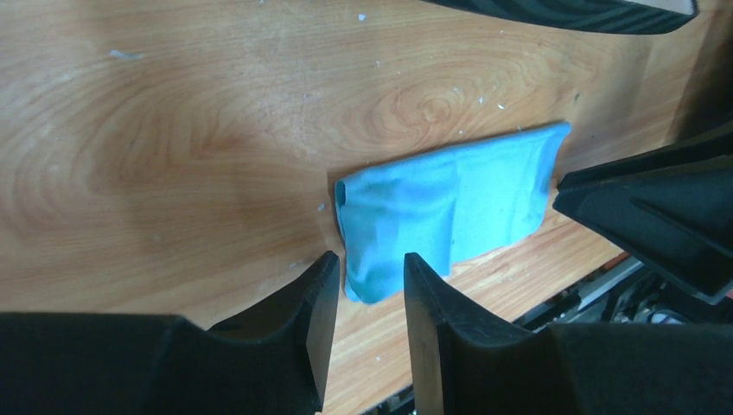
1. Distance of the point at (38, 247) from the lens? A rough figure will do.
99 mm
2. Give me the difference in range between the point at (618, 299) and the point at (45, 322), the first being farther. A rough figure will do.
322 mm
3. Which of these is closer to the viewer: the point at (130, 27) or the point at (329, 165)?
The point at (130, 27)
